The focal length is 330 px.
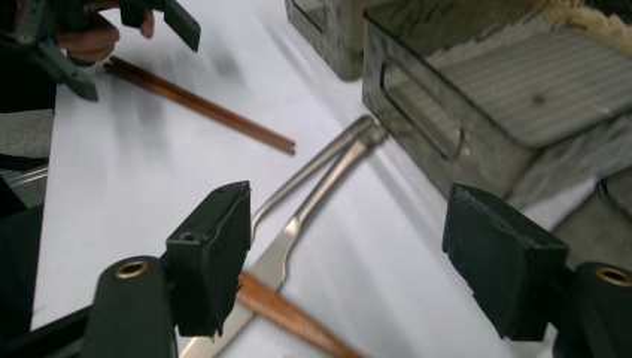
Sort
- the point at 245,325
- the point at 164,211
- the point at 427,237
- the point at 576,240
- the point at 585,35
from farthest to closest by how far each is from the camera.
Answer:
1. the point at 585,35
2. the point at 164,211
3. the point at 427,237
4. the point at 245,325
5. the point at 576,240

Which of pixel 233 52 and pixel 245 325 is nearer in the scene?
pixel 245 325

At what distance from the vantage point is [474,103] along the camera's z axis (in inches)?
6.32

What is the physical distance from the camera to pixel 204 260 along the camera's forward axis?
66 mm

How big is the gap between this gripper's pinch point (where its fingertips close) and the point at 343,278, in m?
0.09

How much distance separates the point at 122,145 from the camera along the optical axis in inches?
10.83

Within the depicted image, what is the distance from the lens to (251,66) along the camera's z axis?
0.33 metres

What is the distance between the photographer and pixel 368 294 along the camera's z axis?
0.601 feet

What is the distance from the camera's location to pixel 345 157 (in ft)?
0.79

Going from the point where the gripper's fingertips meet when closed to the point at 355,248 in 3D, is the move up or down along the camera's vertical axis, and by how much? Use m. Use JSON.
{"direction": "down", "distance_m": 0.036}

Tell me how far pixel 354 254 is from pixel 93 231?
0.593 feet

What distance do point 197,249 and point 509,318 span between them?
0.225 ft

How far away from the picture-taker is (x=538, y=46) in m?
0.31

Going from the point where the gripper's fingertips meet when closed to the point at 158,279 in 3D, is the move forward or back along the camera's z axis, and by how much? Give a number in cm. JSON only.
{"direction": "back", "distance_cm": 5.1}

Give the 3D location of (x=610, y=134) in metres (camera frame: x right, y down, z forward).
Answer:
(0.149, -0.022, 0.163)

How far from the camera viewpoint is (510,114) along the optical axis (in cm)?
26.0

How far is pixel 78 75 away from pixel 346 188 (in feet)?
0.66

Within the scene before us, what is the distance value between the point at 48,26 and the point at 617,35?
1.563 feet

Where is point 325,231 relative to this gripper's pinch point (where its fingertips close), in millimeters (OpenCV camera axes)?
(-2, 28, 97)

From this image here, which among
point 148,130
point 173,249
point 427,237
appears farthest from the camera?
point 148,130

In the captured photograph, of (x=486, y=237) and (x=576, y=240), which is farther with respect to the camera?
(x=576, y=240)

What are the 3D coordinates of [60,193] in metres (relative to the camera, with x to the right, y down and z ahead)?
(-0.197, 0.011, 0.248)

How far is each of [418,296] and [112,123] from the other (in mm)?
292

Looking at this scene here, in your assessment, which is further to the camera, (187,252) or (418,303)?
(418,303)

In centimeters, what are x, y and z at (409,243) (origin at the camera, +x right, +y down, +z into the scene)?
(5.7, 4.0, 19.9)

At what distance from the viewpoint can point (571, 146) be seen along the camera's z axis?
153 mm

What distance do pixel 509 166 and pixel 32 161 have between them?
1.50 meters
